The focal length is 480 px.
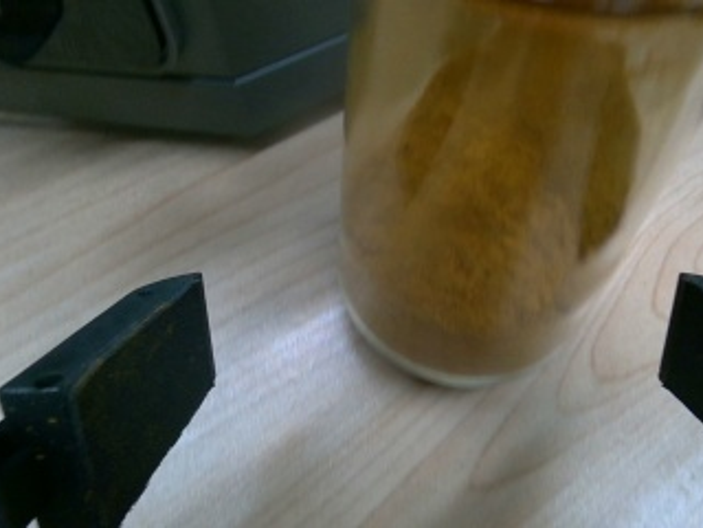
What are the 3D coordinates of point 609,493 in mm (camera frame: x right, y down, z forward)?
(73, 65, 129)

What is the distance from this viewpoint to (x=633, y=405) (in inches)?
5.64

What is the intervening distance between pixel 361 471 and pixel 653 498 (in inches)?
3.28

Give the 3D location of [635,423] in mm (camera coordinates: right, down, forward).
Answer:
(88, 49, 140)

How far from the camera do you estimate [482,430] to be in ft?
0.465

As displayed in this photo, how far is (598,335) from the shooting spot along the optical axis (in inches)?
6.20

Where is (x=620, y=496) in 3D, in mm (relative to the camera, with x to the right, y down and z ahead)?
(76, 66, 129)

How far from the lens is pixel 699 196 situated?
0.191 meters

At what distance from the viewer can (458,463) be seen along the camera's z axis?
0.449 ft

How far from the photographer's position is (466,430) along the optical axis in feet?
0.466

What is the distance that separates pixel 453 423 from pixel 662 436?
6.4cm

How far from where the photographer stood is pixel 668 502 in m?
0.127

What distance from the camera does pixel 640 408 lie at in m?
0.142

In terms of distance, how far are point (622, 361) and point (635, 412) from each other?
0.017m

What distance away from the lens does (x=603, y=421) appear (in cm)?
14.1
